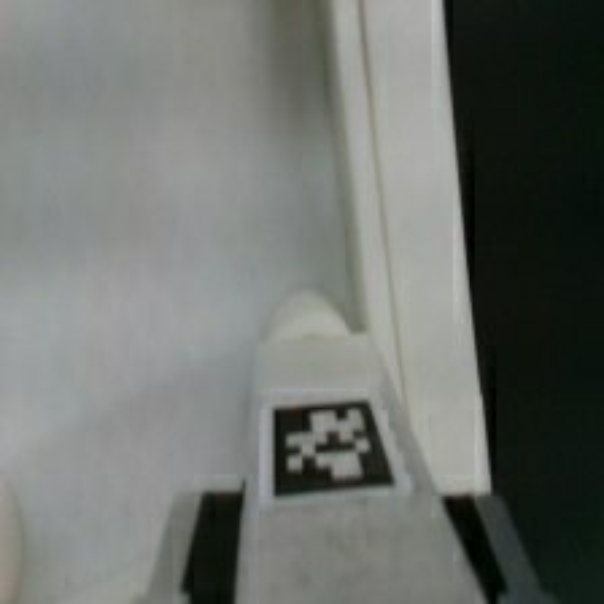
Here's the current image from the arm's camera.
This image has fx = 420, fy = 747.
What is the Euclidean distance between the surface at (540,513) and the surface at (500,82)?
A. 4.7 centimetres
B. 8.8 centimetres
B
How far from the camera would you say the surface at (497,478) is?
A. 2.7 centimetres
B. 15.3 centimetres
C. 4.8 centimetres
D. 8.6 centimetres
B
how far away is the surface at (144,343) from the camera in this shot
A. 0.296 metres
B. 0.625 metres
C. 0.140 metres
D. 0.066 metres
C
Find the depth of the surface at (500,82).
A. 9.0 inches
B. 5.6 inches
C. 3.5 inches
B
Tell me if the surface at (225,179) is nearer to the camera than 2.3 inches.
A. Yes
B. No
B
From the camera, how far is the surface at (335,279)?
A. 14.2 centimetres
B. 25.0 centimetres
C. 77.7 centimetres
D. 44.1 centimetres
A
